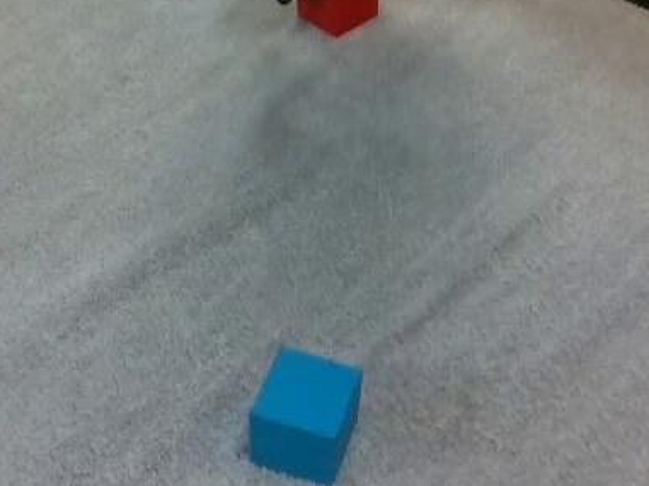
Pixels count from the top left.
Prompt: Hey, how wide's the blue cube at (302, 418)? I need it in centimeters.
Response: 4.2 cm

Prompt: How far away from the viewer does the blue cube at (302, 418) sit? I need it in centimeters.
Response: 41.1 cm

